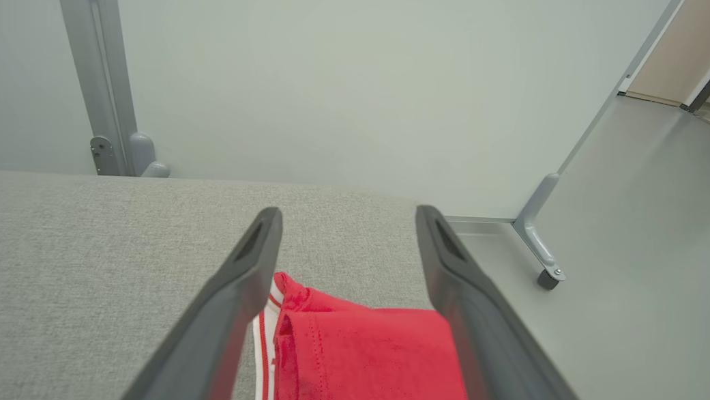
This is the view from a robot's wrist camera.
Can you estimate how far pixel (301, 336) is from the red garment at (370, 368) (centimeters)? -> 4.7 cm
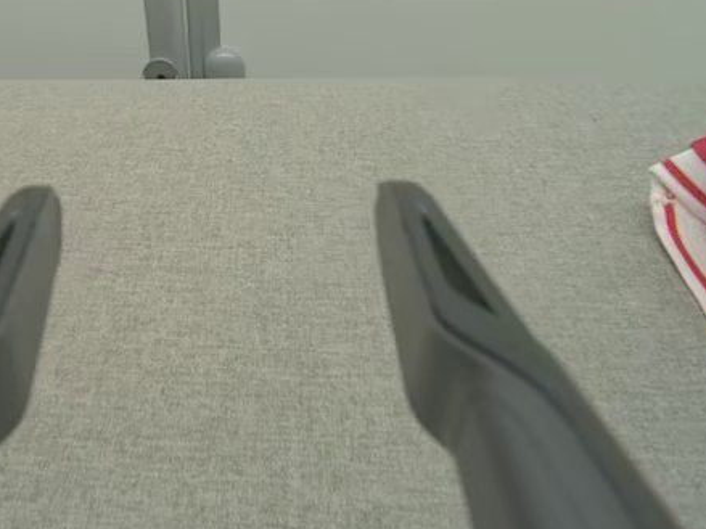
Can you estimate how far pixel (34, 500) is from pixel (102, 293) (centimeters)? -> 8.3 cm
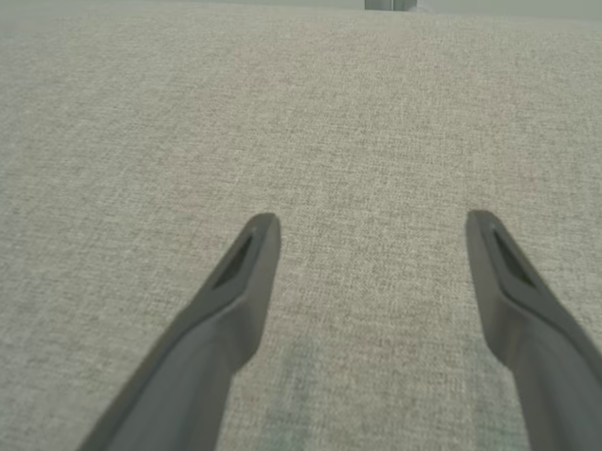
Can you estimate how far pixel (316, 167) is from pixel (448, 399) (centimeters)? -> 9.9 cm
